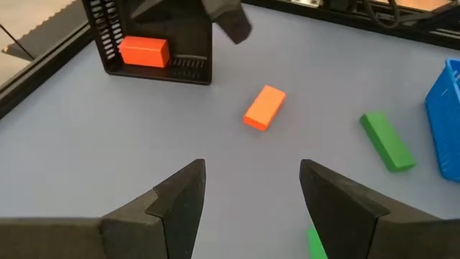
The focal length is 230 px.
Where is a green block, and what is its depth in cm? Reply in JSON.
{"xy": [393, 151], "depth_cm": 26.0}
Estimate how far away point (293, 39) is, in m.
0.393
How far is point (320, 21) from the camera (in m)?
0.425
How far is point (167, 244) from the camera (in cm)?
6.1
